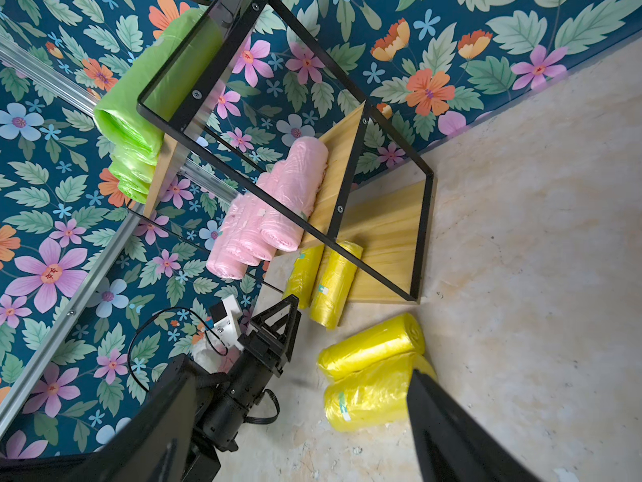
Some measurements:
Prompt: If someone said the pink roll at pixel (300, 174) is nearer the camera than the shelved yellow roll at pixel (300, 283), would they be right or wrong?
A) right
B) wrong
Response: A

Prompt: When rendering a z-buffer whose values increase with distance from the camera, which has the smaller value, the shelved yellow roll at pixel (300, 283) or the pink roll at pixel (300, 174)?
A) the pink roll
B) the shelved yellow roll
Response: A

